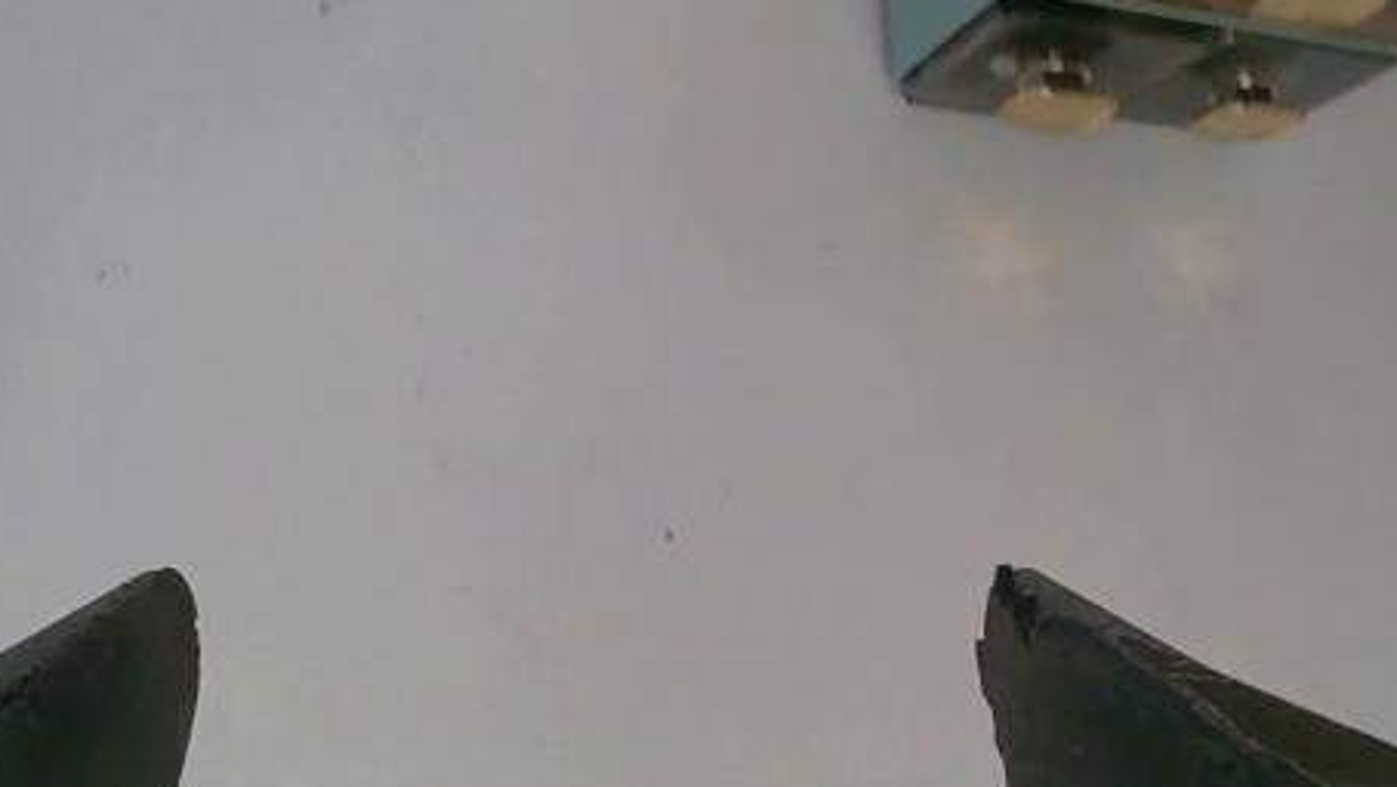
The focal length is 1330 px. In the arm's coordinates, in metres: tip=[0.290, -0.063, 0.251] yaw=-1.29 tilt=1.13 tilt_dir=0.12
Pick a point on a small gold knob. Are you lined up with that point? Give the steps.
Small gold knob: at (1062, 106)
Where the gripper would land if it went straight down: (327, 691)
Error right in the image ≈ 0.237 m
Error up in the image ≈ 0.197 m
Image right, in the arm's axes = (cos(yaw), sin(yaw)) = (cos(-1.29), sin(-1.29)) = (0.277, -0.961)
Image up, in the arm's axes = (-sin(yaw), cos(yaw)) = (0.961, 0.277)
Move = error right · image right + error up · image up = 0.237 · (0.277, -0.961) + 0.197 · (0.961, 0.277) = (0.255, -0.173) m
Target = tip + move = (0.290, -0.063) + (0.255, -0.173) = (0.545, -0.236) m
Length of the move = √(0.255² + (-0.173)²) = 0.308 m
Lined up (within 0.02 m)? 0.308 ≥ 0.02, so no
